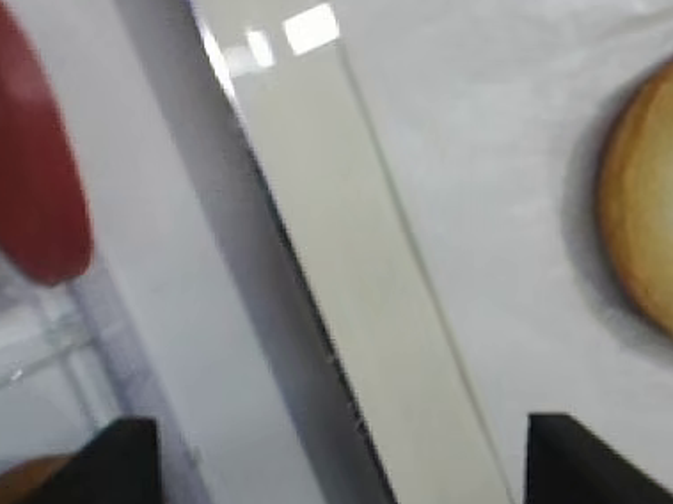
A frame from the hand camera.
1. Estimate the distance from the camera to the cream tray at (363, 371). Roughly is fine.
About 250 mm
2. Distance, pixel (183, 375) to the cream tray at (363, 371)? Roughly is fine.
About 53 mm
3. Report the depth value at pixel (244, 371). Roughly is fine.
About 254 mm
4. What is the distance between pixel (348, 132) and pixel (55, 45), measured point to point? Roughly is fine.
About 83 mm
